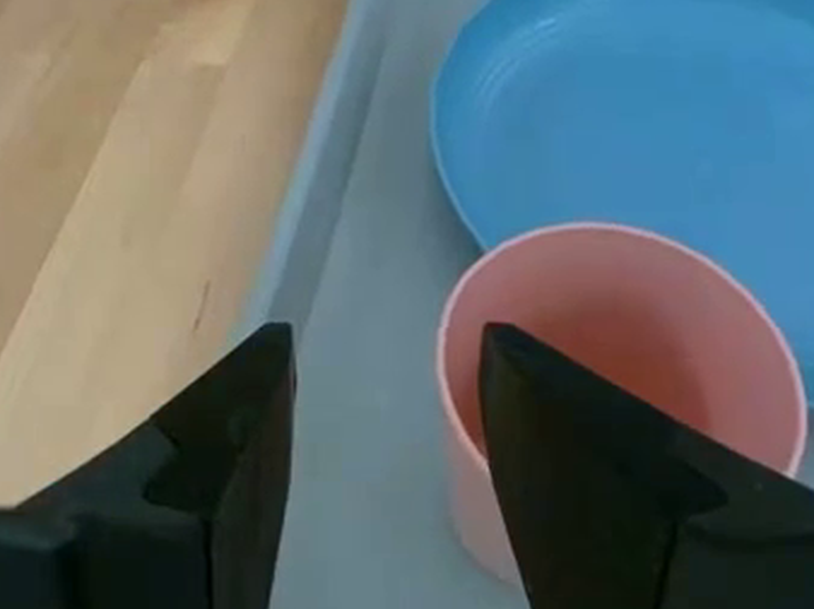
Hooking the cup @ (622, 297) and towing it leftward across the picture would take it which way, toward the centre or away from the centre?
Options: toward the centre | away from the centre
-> toward the centre
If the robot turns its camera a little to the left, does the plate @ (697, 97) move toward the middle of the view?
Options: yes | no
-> no
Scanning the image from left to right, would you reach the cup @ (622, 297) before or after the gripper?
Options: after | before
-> after
